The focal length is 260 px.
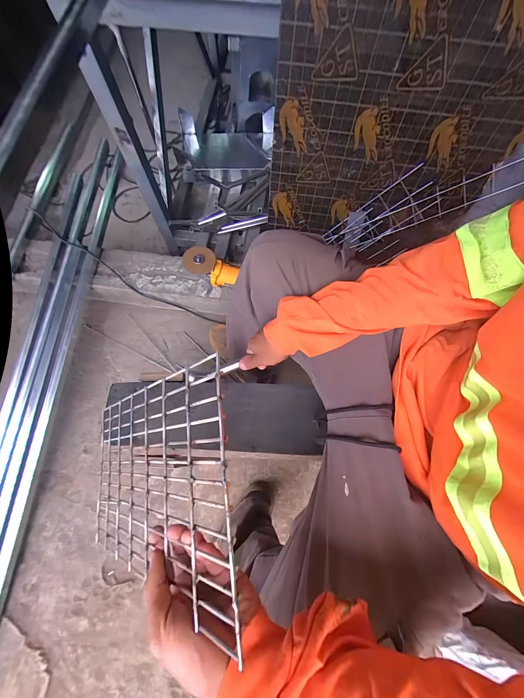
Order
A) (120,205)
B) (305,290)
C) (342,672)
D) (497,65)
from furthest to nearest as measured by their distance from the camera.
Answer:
(120,205)
(497,65)
(305,290)
(342,672)

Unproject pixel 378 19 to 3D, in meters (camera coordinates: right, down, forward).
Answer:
(0.204, -0.575, 0.457)

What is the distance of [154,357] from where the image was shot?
862 mm

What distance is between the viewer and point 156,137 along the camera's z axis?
97.8 cm

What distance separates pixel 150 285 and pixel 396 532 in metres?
0.838

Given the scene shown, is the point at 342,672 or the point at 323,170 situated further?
the point at 323,170

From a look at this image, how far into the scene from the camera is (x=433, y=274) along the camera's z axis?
289mm

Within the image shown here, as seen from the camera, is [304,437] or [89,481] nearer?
[304,437]

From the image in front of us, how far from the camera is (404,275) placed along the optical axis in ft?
0.988

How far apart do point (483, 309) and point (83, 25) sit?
2.811 feet

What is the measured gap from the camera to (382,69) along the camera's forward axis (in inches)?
19.81

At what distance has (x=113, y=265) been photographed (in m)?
0.844

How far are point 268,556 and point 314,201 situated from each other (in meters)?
0.823

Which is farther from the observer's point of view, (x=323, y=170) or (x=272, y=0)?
(x=323, y=170)

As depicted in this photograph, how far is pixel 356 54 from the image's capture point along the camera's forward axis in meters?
0.491

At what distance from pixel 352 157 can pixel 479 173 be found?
310mm

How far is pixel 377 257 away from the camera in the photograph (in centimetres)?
85.1

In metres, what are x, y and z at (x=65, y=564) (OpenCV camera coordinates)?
(-0.522, 0.572, 0.696)

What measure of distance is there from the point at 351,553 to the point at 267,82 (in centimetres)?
171.2

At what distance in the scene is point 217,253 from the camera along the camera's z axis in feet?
3.887

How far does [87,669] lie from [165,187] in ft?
4.978

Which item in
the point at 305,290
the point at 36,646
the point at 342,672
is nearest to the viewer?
the point at 342,672

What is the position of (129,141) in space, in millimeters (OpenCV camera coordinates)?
(-381, -597, 753)
